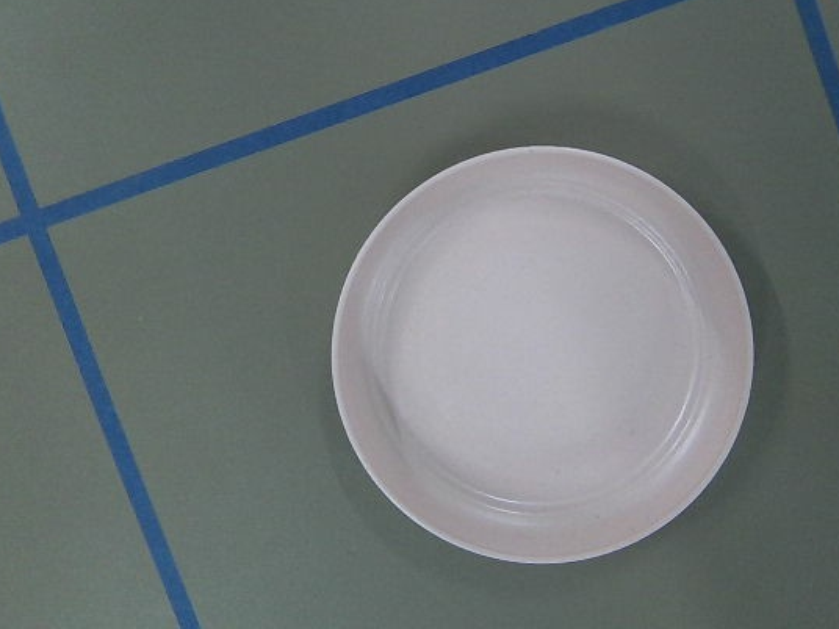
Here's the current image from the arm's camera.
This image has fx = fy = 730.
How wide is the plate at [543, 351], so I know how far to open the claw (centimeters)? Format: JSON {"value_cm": 20.1}
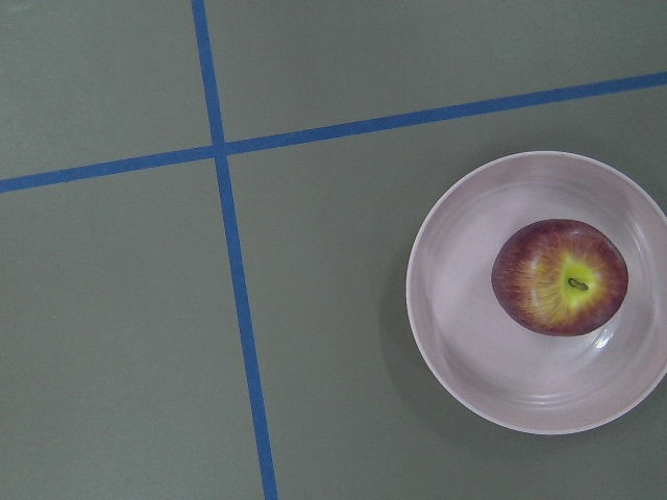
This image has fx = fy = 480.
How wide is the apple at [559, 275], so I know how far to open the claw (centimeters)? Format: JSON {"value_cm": 7.8}
